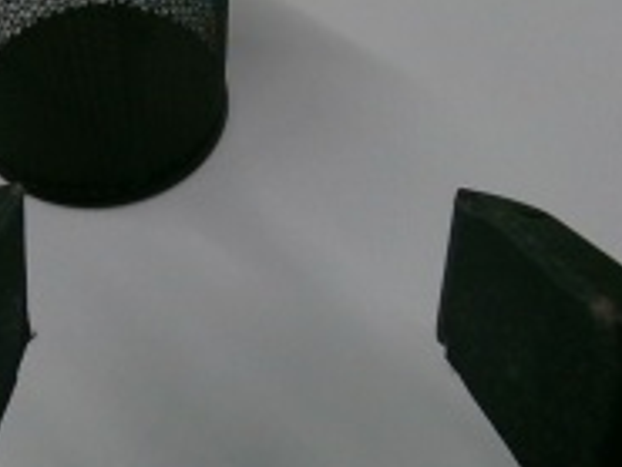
Which would the camera see as farther away: the surface at 458,451 or the surface at 606,337? Reply in plain English.
In this photo, of the surface at 458,451 and the surface at 606,337, the more distant one is the surface at 458,451.
Pick the farther one: the surface at 75,115 or the surface at 381,159. Reply in plain English.
In this photo, of the surface at 75,115 and the surface at 381,159, the more distant one is the surface at 381,159.
dist the surface at 458,451 to the surface at 11,72? Measure in centimeters. Reply in plain English.
The Euclidean distance from the surface at 458,451 to the surface at 11,72 measures 14.7cm.
how far between the surface at 18,435 and the surface at 606,337
Measure in centimeters. Reply in plain English.
The distance of the surface at 18,435 from the surface at 606,337 is about 15.0cm.
distance camera the surface at 18,435
Measure in centimeters. Reply in plain English.
The surface at 18,435 lies at roughly 17.8cm from the camera.
So how far away from us is the surface at 11,72 in this picture? Measure in centimeters. Reply in plain English.
From where the picture was taken, the surface at 11,72 is about 17.3cm away.
I'd like the distance from the camera to the surface at 411,414. Measure in centimeters. Reply in plain English.
From where the picture was taken, the surface at 411,414 is about 19.8cm away.
